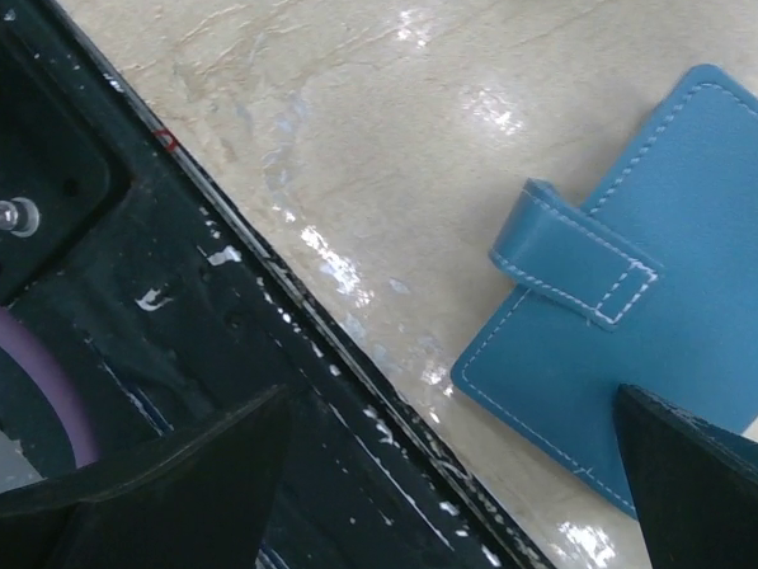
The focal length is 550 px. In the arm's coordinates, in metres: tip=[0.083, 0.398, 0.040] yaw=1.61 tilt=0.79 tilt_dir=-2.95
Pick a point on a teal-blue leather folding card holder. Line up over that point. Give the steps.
Teal-blue leather folding card holder: pixel (692, 280)
Spot straight below the gripper: (455, 398)
Error right in the image ≈ 0.060 m
Error up in the image ≈ 0.034 m
Image right, in the arm's axes = (cos(yaw), sin(yaw)) = (cos(1.61), sin(1.61)) = (-0.039, 0.999)
Image up, in the arm's axes = (-sin(yaw), cos(yaw)) = (-0.999, -0.039)
Move = error right × image right + error up × image up = 0.060 × (-0.039, 0.999) + 0.034 × (-0.999, -0.039) = (-0.036, 0.059) m
New position = tip + move = (0.083, 0.398) + (-0.036, 0.059) = (0.047, 0.457) m
Distance to move = √((-0.036)² + 0.059²) = 0.069 m
Already lined up (within 0.02 m)? 0.069 ≥ 0.02, so no
